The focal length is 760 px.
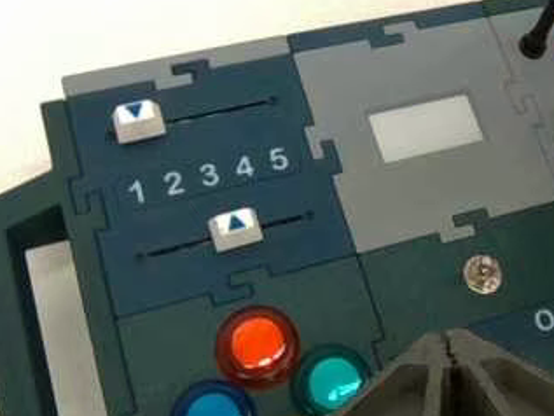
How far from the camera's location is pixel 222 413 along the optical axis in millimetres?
286

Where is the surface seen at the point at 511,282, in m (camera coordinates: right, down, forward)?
(0.101, 0.032, 0.314)

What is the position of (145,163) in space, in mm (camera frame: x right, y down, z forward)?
(-53, -18, 327)

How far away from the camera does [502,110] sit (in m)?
0.34

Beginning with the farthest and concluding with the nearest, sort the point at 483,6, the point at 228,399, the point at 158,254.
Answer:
the point at 483,6 → the point at 158,254 → the point at 228,399

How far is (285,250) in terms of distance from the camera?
31.6 cm

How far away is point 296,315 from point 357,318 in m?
0.03

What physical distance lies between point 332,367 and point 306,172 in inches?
3.39

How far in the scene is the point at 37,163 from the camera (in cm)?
40.7

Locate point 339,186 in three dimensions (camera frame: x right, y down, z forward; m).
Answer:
(0.028, -0.009, 0.327)

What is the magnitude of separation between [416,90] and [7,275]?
7.44 inches

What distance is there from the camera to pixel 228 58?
348 mm

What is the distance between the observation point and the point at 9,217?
1.046ft

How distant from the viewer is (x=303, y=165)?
1.084ft

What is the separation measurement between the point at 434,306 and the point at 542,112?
0.11 metres

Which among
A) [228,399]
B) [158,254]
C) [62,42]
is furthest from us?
[62,42]

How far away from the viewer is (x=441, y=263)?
316mm

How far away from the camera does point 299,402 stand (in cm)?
29.1

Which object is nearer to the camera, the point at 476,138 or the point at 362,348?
the point at 362,348

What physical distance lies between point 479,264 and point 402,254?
0.111 ft

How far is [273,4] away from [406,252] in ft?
0.63

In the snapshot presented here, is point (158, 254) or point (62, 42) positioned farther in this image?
point (62, 42)
